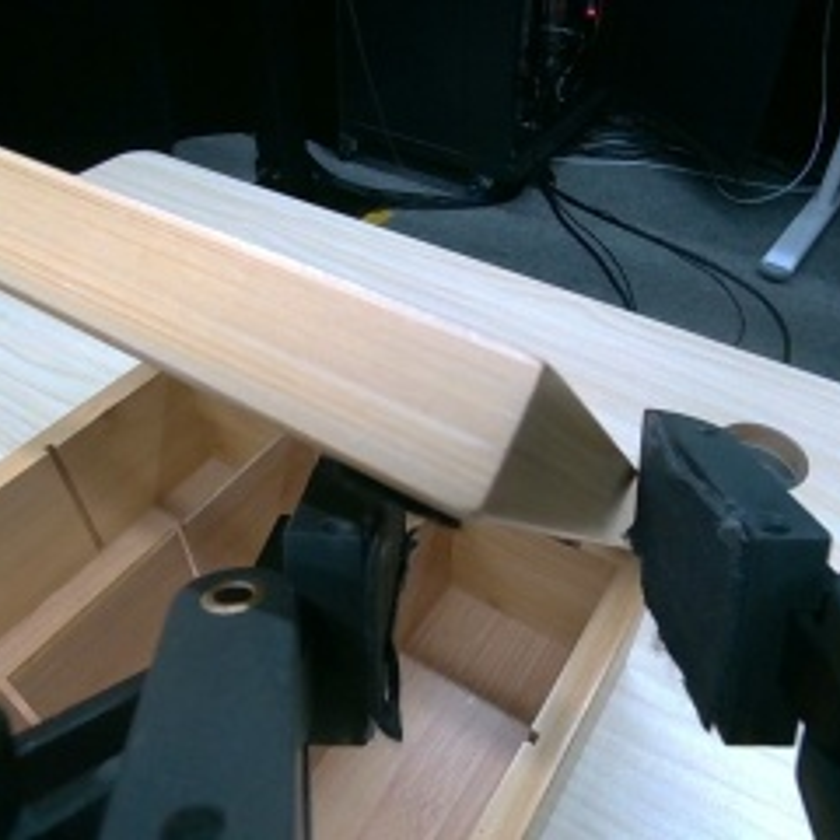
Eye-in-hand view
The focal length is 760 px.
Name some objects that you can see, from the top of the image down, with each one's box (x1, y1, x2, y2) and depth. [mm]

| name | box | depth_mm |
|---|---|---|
| black computer tower | [336, 0, 612, 186] | 1728 |
| black computer tower | [620, 0, 798, 164] | 1972 |
| black cable | [570, 116, 690, 161] | 2155 |
| black cable | [539, 175, 637, 312] | 1688 |

